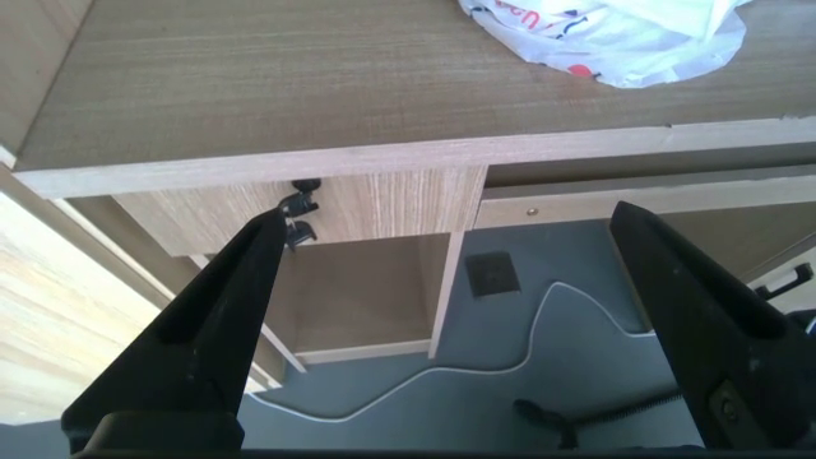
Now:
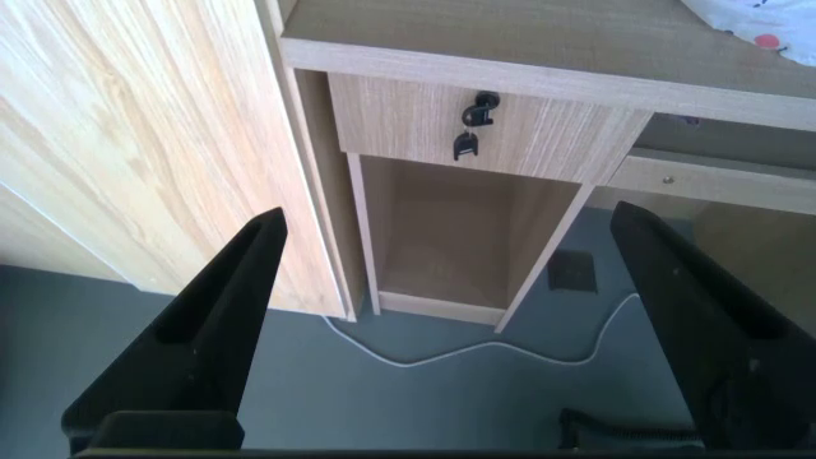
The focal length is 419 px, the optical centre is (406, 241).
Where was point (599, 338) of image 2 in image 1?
[532, 337]
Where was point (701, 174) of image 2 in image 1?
[561, 199]
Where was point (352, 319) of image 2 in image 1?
[276, 385]
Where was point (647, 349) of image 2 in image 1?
[578, 336]
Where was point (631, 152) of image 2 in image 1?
[484, 196]
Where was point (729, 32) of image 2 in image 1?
[543, 64]
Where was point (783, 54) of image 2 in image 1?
[599, 79]
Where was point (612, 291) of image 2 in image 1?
[534, 285]
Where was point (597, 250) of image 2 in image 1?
[513, 248]
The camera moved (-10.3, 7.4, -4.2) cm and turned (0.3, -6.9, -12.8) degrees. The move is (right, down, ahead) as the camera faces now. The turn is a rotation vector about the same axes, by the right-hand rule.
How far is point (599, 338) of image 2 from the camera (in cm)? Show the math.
Match in image 1: (532, 337)
Lens distortion: small
Corrected for the turn = (532, 337) rotated by (-0.3, 6.9, 12.8) degrees = (563, 376)
Parallax in y = 376 − 338 = 38 px
Pixels from centre = 376 − 241 = 135 px
Depth = (focal length × move down − pixels from centre × move ahead) / parallax = (419 × 7.4 − 135 × (-4.2)) / 38 = (3100.6 − (-567)) / 38 = 3667.6 / 38 = 96.5 cm
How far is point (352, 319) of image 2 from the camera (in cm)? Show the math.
Match in image 1: (276, 385)
Lens distortion: small
Corrected for the turn = (276, 385) rotated by (-0.3, 6.9, 12.8) degrees = (301, 357)
Parallax in x = 301 − 352 = -51 px
Pixels from centre = 301 − 406 = -105 px
Depth = (focal length × move right − pixels from centre × move ahead) / parallax = (419 × (-10.3) − (-105) × (-4.2)) / (-51) = (-4315.7 − 441) / (-51) = -4756.7 / (-51) = 93.3 cm
